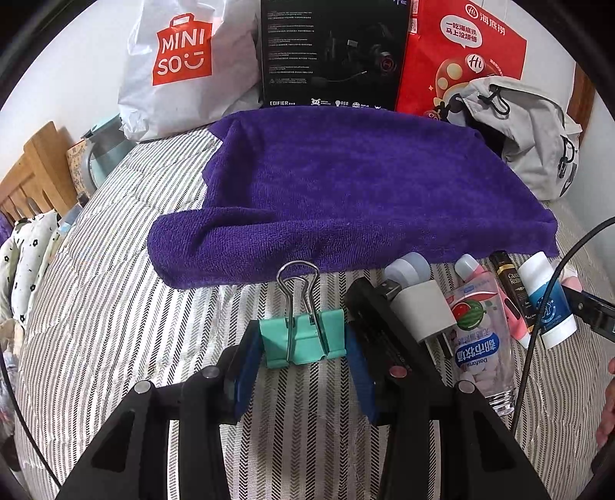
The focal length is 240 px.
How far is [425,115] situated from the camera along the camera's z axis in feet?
0.917

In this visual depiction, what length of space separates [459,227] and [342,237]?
8.1 centimetres

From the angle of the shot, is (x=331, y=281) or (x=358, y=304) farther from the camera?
(x=331, y=281)

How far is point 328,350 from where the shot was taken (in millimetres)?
113

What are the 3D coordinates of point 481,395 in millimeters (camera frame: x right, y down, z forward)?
(60, 44, 54)

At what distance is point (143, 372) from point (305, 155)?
0.232 meters

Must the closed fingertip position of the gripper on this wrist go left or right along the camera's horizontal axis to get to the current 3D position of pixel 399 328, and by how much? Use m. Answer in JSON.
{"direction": "right", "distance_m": 0.046}

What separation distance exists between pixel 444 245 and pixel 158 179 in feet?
0.936

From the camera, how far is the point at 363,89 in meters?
0.278

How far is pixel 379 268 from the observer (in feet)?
0.487

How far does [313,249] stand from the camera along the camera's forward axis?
0.127m

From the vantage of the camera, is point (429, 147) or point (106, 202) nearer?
point (106, 202)

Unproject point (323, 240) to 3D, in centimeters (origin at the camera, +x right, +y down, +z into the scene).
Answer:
(1.0, -1.4, 12.5)

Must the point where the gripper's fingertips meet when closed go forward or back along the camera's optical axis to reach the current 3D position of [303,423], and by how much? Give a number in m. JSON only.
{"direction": "back", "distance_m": 0.033}

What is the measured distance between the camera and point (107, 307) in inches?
5.09

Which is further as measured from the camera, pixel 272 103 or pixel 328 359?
pixel 272 103

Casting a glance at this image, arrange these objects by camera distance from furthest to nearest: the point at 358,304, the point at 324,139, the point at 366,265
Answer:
the point at 324,139 → the point at 366,265 → the point at 358,304

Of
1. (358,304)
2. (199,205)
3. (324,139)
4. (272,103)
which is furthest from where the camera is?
(272,103)

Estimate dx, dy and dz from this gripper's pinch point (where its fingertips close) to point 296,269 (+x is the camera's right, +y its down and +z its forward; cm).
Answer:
(-0.4, -3.3, 0.7)

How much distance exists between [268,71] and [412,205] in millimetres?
290

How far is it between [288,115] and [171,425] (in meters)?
0.306

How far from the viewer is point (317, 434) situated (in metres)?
0.094

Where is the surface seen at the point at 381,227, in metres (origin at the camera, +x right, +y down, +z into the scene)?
(0.043, -0.022, 0.124)

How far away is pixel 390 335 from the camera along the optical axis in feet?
0.337

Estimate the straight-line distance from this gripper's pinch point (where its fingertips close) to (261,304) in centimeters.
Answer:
2.8

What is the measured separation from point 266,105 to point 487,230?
0.349 metres

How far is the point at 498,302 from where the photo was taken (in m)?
0.096
